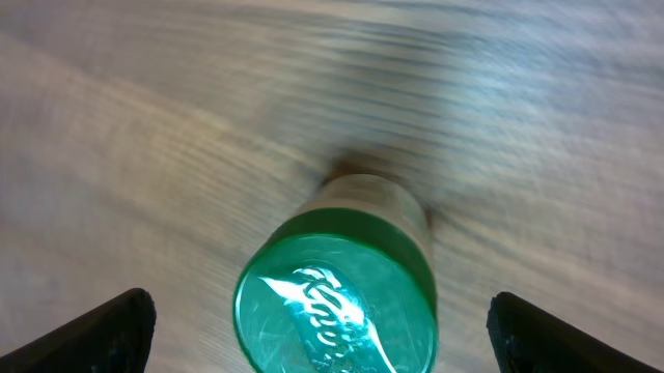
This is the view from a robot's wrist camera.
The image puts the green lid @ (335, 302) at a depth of 4.0 inches.
